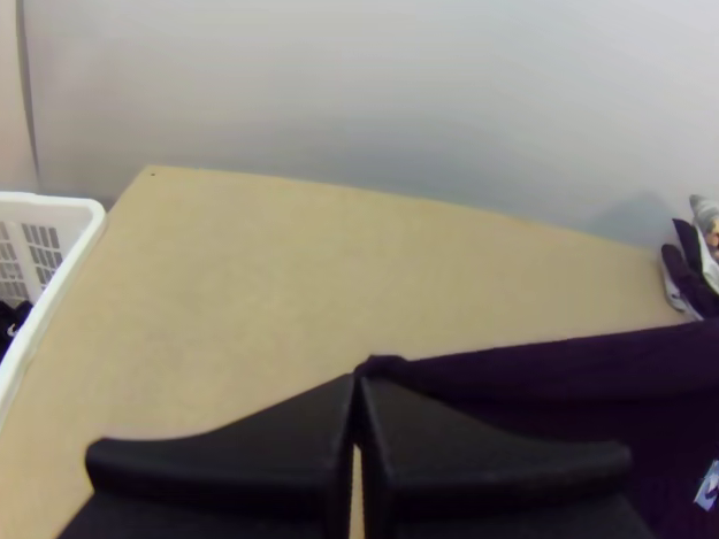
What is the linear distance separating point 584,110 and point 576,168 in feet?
0.395

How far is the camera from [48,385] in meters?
0.256

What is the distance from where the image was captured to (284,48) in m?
0.554

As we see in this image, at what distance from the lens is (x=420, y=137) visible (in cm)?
65.4

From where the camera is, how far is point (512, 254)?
0.530m

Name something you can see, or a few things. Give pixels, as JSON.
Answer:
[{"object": "t-shirt", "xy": [568, 390]}]

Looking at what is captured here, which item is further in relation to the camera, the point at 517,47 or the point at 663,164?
the point at 663,164

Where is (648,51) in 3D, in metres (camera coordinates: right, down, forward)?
(0.532, -0.408, 0.502)

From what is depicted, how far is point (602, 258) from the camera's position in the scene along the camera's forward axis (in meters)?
0.584

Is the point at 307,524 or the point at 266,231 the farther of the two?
the point at 266,231

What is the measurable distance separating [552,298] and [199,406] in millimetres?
430

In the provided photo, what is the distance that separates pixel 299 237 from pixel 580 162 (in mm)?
565

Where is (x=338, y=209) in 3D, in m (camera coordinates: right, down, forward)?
(-0.028, -0.080, 0.528)

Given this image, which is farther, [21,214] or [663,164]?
[663,164]

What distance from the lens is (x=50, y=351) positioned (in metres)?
0.281

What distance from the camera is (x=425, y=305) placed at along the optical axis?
421 millimetres

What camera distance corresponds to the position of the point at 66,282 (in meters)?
0.336

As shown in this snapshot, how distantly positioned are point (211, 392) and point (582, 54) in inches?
28.83
